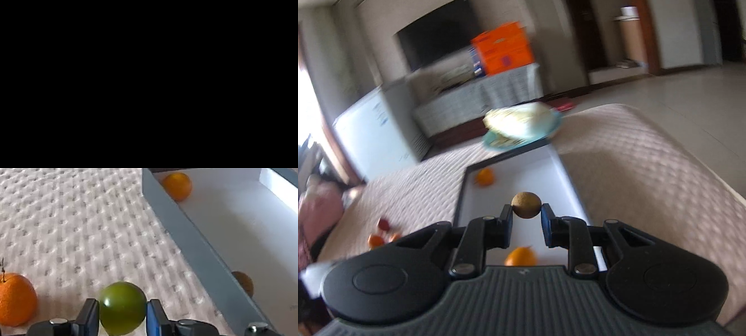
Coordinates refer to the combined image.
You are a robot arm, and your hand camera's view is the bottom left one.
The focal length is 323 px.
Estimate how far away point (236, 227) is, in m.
0.312
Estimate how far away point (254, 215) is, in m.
0.333
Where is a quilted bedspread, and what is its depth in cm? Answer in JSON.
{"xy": [46, 202], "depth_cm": 35.8}
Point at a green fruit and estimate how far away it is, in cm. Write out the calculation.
Position in the image: (122, 314)
Endpoints: (121, 281), (124, 335)
Size in the image = sqrt((124 - 121)^2 + (335 - 281)^2) = 54 px
Physical size: about 2.7 cm
Distance = focal length * physical size / size in the image = 323 * 2.7 / 54 = 16.2 cm
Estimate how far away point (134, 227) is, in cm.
31.7
